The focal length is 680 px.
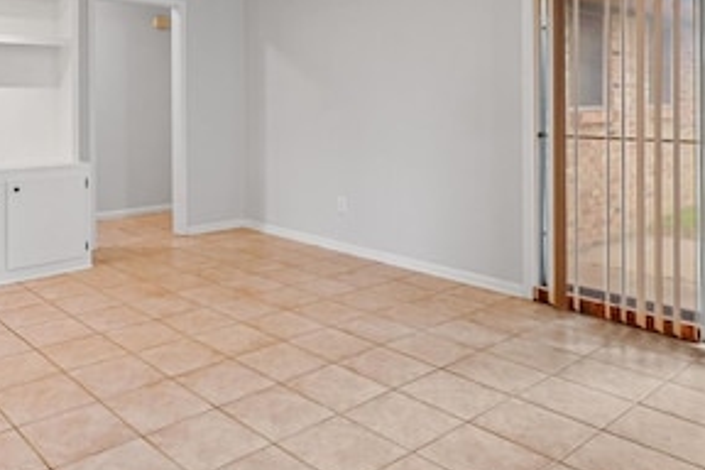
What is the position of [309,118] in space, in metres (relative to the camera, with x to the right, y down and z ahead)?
(-0.38, -1.00, 5.75)

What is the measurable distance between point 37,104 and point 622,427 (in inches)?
165

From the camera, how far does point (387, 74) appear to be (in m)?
5.09

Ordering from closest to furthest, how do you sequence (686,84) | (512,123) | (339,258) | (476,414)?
(476,414) → (686,84) → (512,123) → (339,258)

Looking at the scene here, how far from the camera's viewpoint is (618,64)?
156 inches

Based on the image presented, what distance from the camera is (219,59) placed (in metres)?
6.03

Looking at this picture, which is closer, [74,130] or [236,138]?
[74,130]

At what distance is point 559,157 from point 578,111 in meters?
0.29

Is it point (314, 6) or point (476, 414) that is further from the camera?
point (314, 6)

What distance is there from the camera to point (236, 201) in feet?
21.1

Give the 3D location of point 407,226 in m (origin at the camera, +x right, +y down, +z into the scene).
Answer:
(0.36, -0.09, 5.17)

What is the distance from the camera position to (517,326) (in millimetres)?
4054

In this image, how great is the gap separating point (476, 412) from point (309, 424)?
2.23 feet

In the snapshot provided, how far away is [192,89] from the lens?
5.88 meters

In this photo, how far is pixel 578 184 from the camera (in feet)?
14.0

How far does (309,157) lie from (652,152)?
272cm

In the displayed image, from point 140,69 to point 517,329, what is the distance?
4799mm

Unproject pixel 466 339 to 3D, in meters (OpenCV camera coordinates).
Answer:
(0.55, 0.50, 3.82)

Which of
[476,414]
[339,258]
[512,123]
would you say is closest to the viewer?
[476,414]

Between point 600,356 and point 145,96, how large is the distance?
16.8 feet

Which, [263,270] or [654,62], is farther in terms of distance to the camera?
[263,270]

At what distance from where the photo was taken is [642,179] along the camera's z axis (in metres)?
3.98

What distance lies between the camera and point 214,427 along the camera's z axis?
2.71 metres
